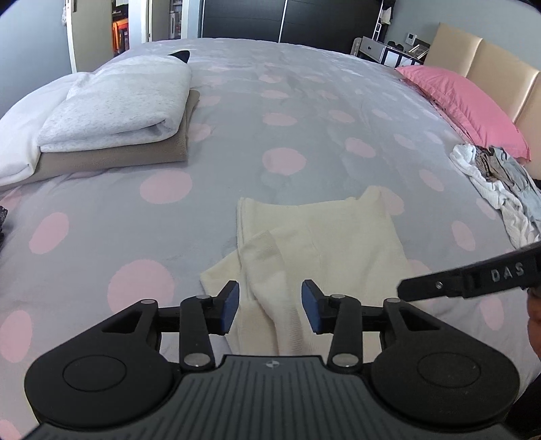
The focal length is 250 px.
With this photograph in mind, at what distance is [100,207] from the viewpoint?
282 mm

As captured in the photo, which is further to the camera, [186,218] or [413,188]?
[413,188]

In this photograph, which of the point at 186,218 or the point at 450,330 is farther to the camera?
the point at 186,218

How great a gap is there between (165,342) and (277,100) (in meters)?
0.56

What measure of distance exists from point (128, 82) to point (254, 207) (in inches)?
11.40

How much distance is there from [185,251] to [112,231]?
103mm

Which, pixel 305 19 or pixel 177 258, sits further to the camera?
pixel 305 19

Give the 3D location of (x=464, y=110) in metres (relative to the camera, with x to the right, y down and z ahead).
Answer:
(0.819, -0.491, 0.753)

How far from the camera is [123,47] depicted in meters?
2.48

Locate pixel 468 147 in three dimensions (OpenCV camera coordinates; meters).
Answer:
(0.552, -0.222, 0.525)

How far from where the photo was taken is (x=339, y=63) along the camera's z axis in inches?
40.88

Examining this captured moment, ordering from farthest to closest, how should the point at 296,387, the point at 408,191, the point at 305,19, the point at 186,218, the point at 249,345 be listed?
the point at 305,19, the point at 408,191, the point at 186,218, the point at 249,345, the point at 296,387

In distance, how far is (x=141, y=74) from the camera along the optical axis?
33.5 centimetres

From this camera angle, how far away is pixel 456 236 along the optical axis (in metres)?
0.36

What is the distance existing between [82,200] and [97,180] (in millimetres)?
42

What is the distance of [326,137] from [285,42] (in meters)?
2.13

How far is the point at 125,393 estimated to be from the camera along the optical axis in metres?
0.04

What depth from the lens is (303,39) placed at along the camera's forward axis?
189.4cm

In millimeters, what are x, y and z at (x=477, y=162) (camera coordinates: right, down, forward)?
(577, -178, 515)

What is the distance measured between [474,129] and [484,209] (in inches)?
21.56

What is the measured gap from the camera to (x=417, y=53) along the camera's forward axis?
4.642 ft

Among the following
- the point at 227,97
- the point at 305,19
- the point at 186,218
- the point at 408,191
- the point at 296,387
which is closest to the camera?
the point at 296,387

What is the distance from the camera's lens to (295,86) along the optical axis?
0.66 m
